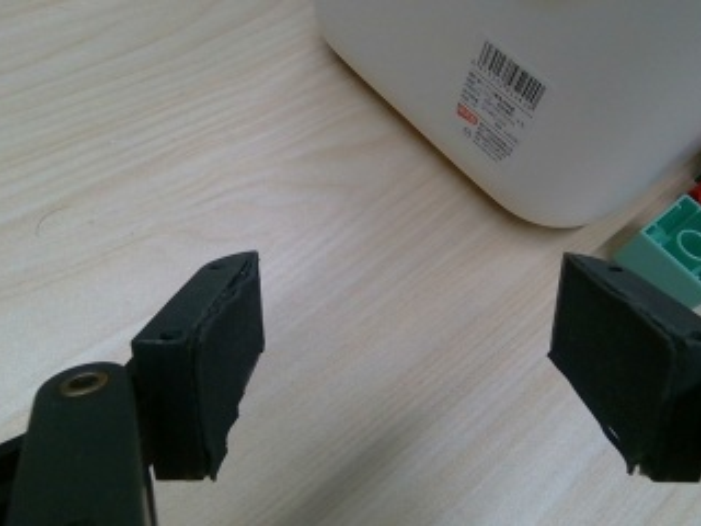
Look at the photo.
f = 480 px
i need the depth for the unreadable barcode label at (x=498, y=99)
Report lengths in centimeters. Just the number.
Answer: 14.9
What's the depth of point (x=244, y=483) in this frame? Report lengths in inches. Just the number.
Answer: 5.3
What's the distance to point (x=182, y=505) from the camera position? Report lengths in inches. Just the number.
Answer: 5.2
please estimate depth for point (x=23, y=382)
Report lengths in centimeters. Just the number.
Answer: 14.4
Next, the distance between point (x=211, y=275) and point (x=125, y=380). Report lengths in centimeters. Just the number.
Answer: 2.8
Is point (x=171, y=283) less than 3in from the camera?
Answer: no
